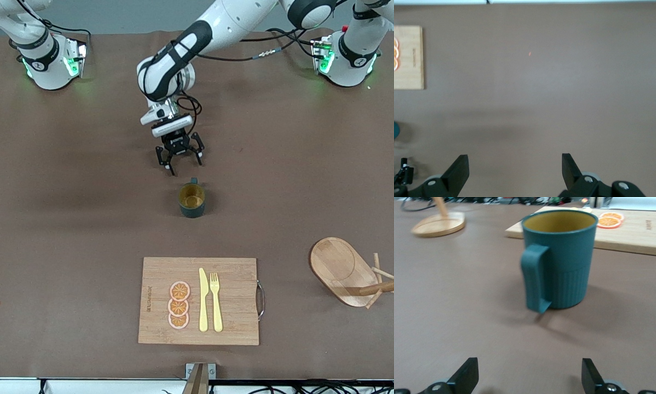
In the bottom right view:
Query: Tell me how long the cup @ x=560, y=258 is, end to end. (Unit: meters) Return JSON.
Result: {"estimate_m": 0.119}
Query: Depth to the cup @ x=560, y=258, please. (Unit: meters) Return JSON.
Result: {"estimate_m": 0.175}
